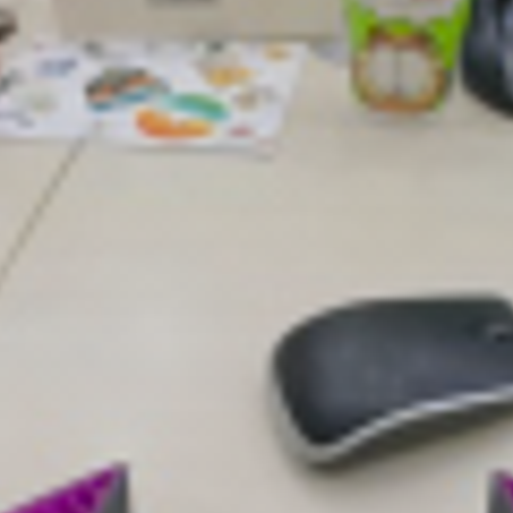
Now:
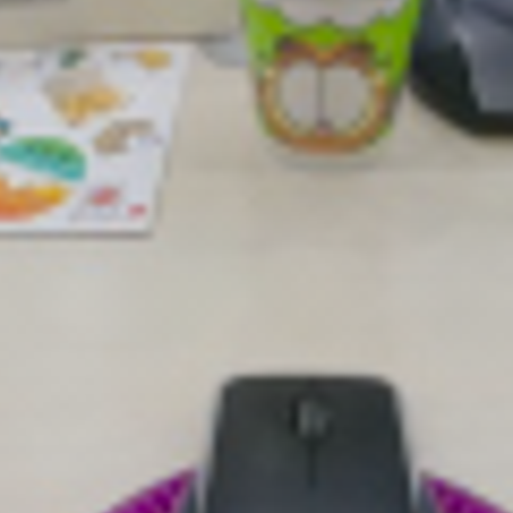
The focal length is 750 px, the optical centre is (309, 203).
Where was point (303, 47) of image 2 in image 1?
[385, 34]
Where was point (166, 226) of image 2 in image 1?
[284, 154]
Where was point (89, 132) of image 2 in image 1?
[230, 93]
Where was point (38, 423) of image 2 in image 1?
[192, 251]
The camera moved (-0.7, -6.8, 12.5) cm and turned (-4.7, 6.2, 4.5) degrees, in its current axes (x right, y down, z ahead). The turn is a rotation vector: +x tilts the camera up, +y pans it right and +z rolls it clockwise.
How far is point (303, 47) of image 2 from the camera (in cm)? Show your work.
Match in image 1: (385, 34)
Lens distortion: small
With the camera's turn undone = (385, 34) rotated by (4.7, -6.2, -4.5) degrees = (288, -34)
Disparity in y = -34 − 47 = -81 px
Pixels from centre = -34 − 203 = -237 px
Depth = (focal length × move down − pixels from centre × move ahead) / disparity = (750 × (-6.8) − (-237) × 12.5) / (-81) = (-5100 − (-2962.5)) / (-81) = -2137.5 / (-81) = 26.4 cm
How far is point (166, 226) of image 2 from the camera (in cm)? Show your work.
Match in image 1: (284, 154)
Lens distortion: small
With the camera's turn undone = (284, 154) rotated by (4.7, -6.2, -4.5) degrees = (195, 96)
Disparity in y = 96 − 226 = -130 px
Pixels from centre = 96 − 203 = -107 px
Depth = (focal length × move down − pixels from centre × move ahead) / disparity = (750 × (-6.8) − (-107) × 12.5) / (-130) = (-5100 − (-1337.5)) / (-130) = -3762.5 / (-130) = 28.9 cm
